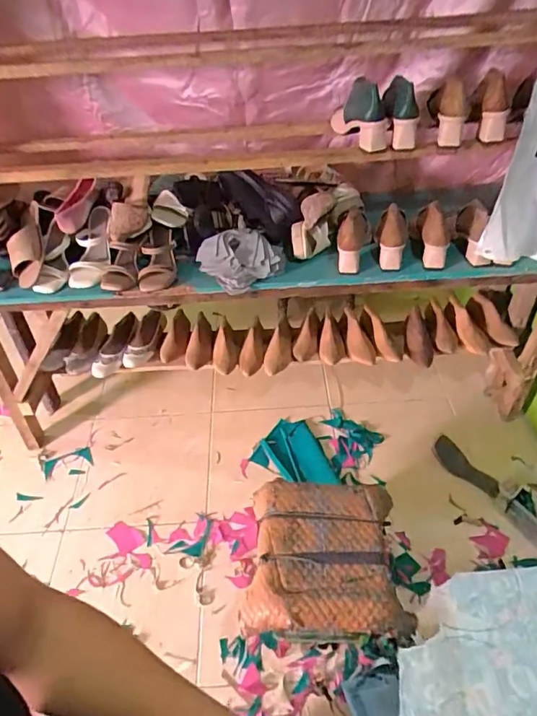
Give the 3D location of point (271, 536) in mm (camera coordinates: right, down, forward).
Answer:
(7, 394, 1090)

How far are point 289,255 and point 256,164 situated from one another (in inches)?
9.44

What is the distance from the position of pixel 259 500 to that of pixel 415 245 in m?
0.75

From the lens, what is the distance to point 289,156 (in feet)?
3.90

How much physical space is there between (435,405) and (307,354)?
0.51 metres

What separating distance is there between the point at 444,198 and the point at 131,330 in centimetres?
110.5

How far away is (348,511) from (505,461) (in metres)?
0.65

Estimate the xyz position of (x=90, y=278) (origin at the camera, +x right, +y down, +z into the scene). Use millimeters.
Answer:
(-441, -198, 1227)

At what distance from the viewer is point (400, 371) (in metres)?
1.78

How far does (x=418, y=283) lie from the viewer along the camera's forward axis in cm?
121.6

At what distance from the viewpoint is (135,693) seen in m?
0.36

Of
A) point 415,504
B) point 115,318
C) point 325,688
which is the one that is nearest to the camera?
point 325,688

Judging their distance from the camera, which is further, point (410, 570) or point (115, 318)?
point (115, 318)

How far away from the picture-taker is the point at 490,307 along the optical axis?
162.8 centimetres

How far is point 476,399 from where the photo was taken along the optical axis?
177.1 centimetres

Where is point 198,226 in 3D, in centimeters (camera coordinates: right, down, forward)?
(-17.6, -33.0, 124.7)

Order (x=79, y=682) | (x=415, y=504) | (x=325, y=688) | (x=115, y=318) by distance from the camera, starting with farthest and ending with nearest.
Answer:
1. (x=115, y=318)
2. (x=415, y=504)
3. (x=325, y=688)
4. (x=79, y=682)

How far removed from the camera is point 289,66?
1.23 m

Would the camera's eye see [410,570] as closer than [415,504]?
Yes

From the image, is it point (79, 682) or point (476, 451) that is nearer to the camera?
point (79, 682)

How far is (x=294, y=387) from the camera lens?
1757mm

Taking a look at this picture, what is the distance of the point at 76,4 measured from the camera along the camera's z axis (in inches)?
50.34

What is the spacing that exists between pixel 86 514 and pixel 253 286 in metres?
0.85
